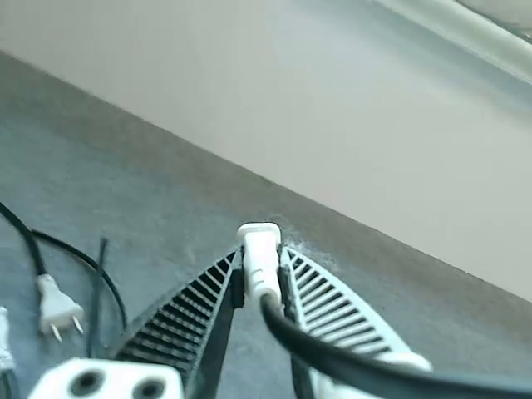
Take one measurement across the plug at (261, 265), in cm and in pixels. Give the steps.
Physical size ≈ 1.2 cm
Edges: (243, 265), (279, 265)
Size in pixels = 279 − 243 = 36 px
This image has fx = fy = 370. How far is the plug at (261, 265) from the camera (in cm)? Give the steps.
Depth = focal length × physical size / size in pixels = 370 × 1.2 / 36 = 12.3 cm
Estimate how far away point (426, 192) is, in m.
0.484
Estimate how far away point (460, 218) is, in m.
0.492
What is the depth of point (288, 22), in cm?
42.0
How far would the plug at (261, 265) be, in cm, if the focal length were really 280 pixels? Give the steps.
Depth = focal length × physical size / size in pixels = 280 × 1.2 / 36 = 9.3 cm
